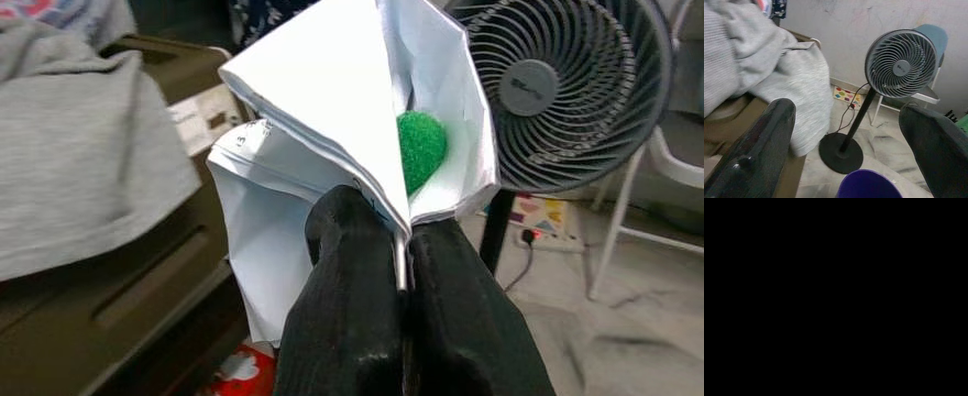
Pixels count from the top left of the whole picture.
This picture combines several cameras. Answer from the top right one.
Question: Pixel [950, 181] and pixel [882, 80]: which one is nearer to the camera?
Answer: Pixel [950, 181].

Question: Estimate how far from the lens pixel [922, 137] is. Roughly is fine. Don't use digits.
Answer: Eighty-one millimetres.

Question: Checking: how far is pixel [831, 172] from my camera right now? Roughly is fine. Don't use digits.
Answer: Nine hundred thirty-seven millimetres.

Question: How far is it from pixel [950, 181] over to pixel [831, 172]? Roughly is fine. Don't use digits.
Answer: Nine hundred fifty-three millimetres.

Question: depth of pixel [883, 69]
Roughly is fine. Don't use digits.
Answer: Six hundred nineteen millimetres.

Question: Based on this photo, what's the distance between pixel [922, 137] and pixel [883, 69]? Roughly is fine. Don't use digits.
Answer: Five hundred sixty-eight millimetres.

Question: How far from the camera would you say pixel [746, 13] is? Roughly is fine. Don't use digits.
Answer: One hundred fifty-five millimetres.

